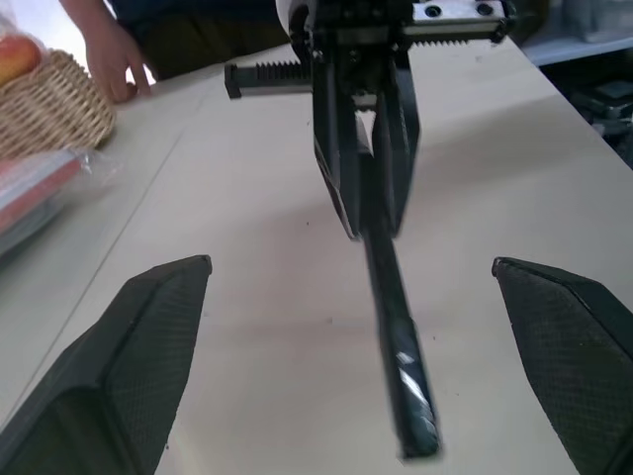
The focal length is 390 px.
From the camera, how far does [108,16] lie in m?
0.62

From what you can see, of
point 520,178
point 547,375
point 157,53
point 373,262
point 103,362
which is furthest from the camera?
point 157,53

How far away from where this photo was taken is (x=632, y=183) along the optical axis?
0.23 m

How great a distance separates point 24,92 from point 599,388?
0.56 metres

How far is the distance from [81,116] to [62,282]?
26.1 centimetres

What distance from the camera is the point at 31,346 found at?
275 mm

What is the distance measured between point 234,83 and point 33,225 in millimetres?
282

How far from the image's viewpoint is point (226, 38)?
648 mm

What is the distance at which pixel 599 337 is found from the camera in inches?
2.54

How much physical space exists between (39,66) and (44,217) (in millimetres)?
216

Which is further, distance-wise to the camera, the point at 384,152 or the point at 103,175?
the point at 103,175

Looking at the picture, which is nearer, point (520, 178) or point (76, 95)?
point (520, 178)

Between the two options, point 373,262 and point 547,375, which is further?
point 373,262

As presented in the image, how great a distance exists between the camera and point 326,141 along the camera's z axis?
0.13 m

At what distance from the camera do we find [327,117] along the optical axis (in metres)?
0.14

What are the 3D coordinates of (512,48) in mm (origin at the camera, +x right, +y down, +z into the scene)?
(205, -196, 400)

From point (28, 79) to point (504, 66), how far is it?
1.686 ft

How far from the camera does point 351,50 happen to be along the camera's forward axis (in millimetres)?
144

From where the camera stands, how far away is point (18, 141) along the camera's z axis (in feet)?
1.46

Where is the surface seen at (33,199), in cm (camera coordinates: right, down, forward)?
(-25.0, -3.5, 34.6)

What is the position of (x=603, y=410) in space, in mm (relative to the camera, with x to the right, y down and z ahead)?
(48, 28, 64)

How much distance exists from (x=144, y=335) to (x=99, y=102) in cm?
56.2

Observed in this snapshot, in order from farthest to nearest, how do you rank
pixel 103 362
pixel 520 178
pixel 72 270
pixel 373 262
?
1. pixel 72 270
2. pixel 520 178
3. pixel 373 262
4. pixel 103 362
